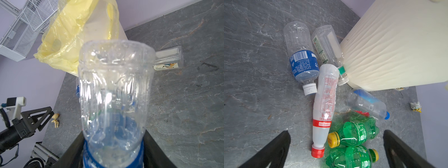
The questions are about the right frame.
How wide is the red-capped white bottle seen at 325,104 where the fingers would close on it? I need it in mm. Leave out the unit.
50

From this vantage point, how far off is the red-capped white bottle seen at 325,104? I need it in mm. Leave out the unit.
220

